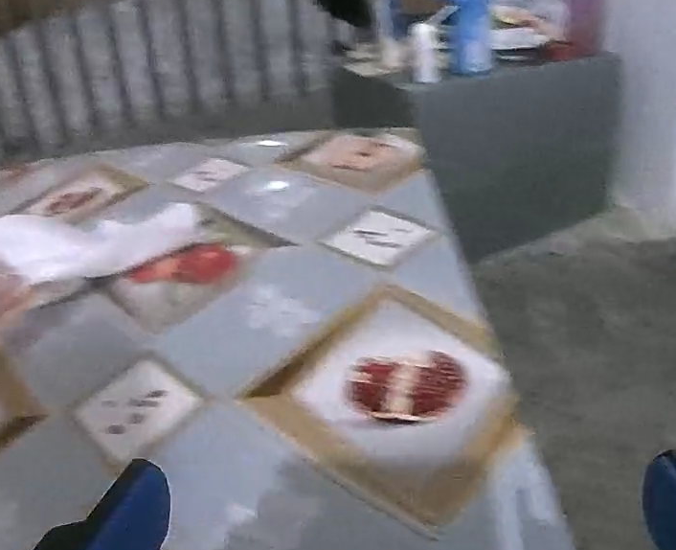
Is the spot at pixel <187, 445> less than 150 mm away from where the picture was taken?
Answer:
nope
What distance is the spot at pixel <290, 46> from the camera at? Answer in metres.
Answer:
2.354 m
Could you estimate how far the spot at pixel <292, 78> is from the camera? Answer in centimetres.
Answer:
242.9 cm
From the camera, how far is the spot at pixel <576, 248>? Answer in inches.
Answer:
49.0 in
